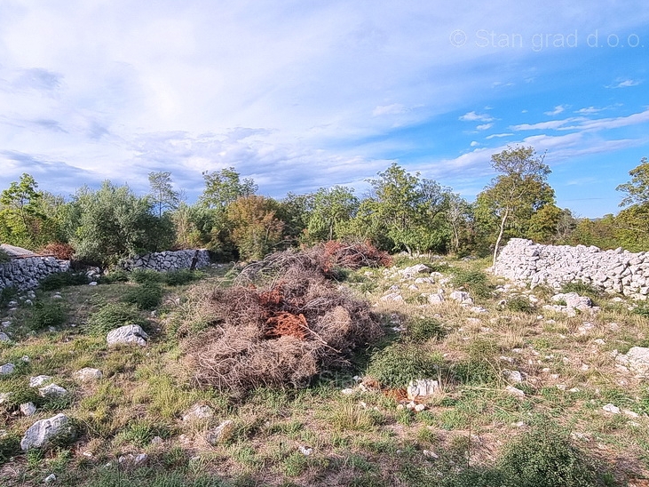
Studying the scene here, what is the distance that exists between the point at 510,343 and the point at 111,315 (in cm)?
815

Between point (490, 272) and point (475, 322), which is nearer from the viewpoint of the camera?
point (475, 322)

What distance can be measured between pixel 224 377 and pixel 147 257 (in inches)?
487

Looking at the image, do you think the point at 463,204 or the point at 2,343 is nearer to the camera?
the point at 2,343

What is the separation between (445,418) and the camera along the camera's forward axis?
15.7 ft

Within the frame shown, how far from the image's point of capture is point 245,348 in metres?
5.68

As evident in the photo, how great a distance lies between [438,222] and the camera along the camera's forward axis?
710 inches

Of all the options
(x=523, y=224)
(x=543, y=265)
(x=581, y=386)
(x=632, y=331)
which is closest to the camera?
(x=581, y=386)

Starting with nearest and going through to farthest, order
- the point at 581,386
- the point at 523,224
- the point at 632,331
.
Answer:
the point at 581,386 < the point at 632,331 < the point at 523,224

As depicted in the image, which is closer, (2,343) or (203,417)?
(203,417)

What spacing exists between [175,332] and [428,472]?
5.58 meters

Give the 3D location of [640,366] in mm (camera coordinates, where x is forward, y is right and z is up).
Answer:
(6136, 4961, -2008)

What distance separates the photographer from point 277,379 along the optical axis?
5474 mm

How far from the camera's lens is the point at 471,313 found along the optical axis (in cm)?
884

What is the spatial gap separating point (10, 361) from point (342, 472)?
594cm

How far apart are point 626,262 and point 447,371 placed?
26.4 feet

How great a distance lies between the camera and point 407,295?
1048 centimetres

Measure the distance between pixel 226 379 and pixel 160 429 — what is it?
1154 mm

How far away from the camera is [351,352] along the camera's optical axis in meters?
6.56

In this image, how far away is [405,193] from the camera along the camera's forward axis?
56.0 feet

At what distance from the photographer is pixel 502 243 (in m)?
18.7

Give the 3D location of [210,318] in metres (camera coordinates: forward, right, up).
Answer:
(7.18, -2.30, -1.55)

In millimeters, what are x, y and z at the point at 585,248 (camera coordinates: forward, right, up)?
(12476, 8108, -294)
